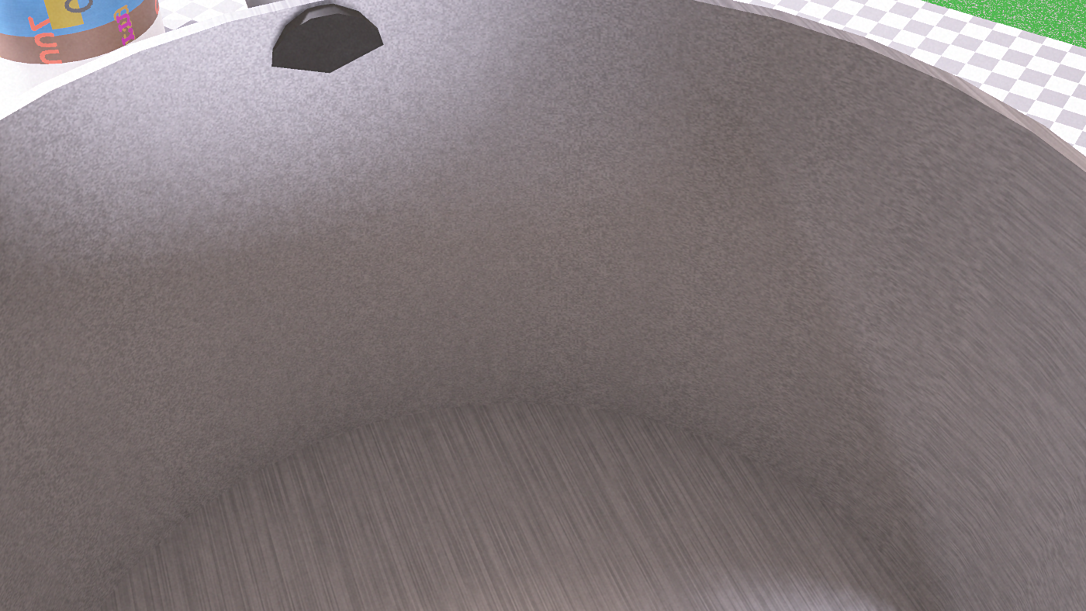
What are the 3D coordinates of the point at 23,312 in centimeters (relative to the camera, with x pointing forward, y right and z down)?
(22.2, -9.0, 0.1)

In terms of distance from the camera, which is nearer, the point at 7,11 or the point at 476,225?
the point at 476,225

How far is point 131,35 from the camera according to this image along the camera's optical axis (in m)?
0.406

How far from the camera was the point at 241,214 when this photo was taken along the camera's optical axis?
0.251 metres

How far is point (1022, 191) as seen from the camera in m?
0.208

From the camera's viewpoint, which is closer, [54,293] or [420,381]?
[54,293]

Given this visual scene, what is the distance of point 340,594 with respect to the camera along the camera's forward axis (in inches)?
10.60

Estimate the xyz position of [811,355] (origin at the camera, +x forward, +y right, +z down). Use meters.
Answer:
(0.267, 0.056, 0.010)

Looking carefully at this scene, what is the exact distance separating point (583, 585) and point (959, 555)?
7.7 centimetres

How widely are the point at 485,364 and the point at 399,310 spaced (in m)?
0.027

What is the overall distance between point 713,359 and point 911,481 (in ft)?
0.166

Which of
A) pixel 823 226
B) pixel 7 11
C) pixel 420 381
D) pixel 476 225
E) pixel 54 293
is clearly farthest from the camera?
pixel 7 11

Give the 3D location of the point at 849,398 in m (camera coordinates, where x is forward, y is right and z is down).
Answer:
(0.265, 0.064, 0.019)

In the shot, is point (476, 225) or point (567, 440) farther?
point (567, 440)

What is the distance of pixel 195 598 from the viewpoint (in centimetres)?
26.8

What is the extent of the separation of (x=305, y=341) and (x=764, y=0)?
253mm

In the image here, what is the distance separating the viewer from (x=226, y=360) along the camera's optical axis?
269 mm

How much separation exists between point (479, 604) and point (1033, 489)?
4.45 inches

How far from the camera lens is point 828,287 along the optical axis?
0.833 ft

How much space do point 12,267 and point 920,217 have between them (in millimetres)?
159

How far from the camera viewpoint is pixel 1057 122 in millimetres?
405

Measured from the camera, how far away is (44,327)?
8.96 inches

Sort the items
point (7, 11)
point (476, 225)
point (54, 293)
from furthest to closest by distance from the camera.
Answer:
point (7, 11) > point (476, 225) > point (54, 293)
